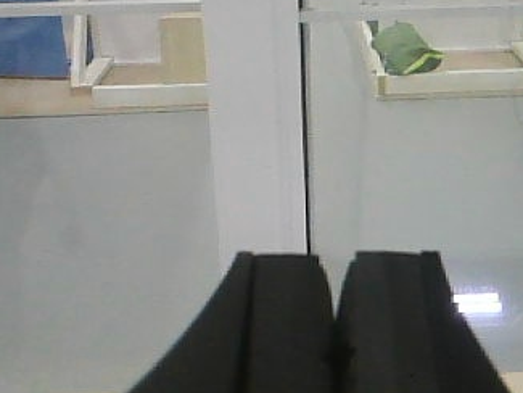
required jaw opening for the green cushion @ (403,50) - 4.9 cm
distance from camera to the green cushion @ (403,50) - 60.3 cm
